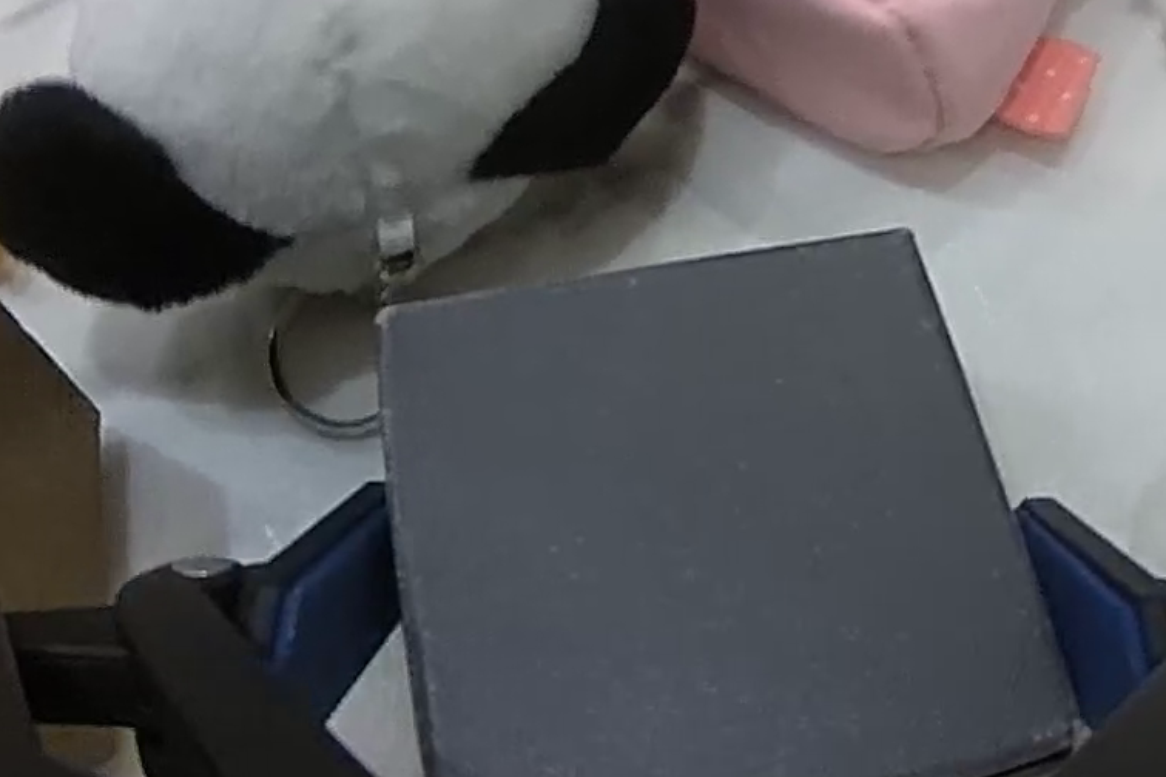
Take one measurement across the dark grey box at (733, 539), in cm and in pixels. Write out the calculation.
True span ≈ 6.7 cm
Edges: (399, 585), (1009, 502)
Span in pixels = √((1009 − 399)² + (585 − 502)²) = 616 px
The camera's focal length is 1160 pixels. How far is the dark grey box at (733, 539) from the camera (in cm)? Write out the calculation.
Distance from the camera = focal length × true span ÷ span in pixels = 1160 × 6.7 ÷ 616 = 12.6 cm
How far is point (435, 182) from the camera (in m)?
0.159
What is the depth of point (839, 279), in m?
0.142
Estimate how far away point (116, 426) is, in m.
0.174
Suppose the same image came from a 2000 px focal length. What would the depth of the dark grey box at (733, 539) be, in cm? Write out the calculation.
Distance from the camera = focal length × true span ÷ span in pixels = 2000 × 6.7 ÷ 616 = 21.8 cm
